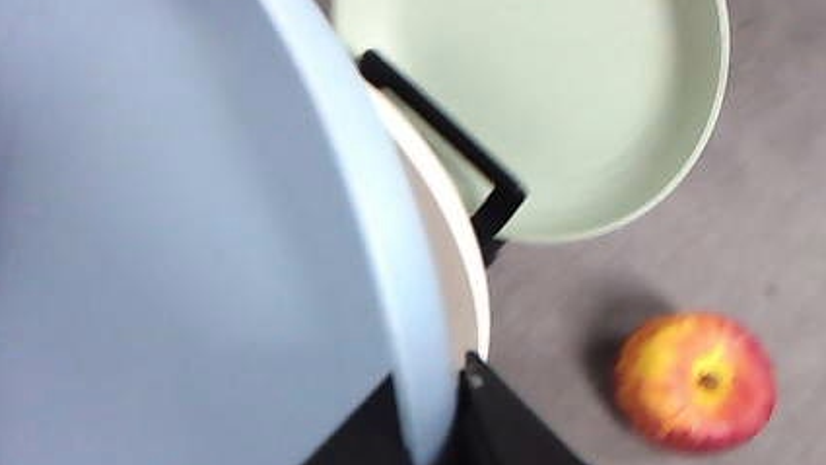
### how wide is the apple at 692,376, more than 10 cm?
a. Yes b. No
b

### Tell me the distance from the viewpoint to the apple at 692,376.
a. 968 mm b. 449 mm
b

